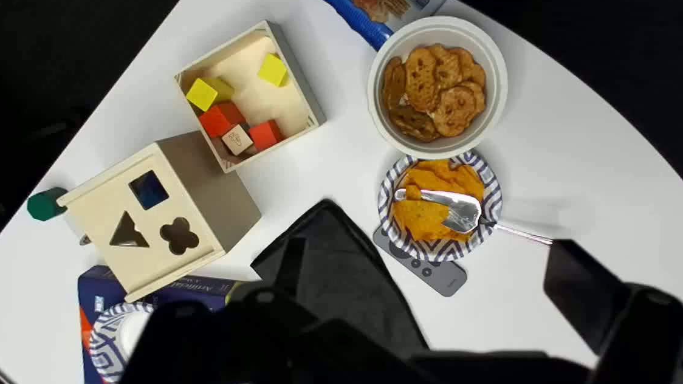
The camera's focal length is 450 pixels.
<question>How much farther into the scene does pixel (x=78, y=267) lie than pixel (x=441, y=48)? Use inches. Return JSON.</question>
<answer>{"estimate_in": 5.8}</answer>
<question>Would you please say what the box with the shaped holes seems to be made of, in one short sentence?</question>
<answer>It seems to be made of wood.</answer>
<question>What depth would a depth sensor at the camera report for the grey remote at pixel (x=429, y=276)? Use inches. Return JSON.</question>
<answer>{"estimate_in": 23.9}</answer>
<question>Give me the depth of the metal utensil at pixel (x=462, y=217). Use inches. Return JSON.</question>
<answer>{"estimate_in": 22.5}</answer>
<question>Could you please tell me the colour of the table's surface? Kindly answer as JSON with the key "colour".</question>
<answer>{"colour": "white"}</answer>
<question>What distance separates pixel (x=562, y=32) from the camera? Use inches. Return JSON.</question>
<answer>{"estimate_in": 45.0}</answer>
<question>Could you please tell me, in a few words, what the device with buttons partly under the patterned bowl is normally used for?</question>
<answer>Controlling a TV or similar device</answer>
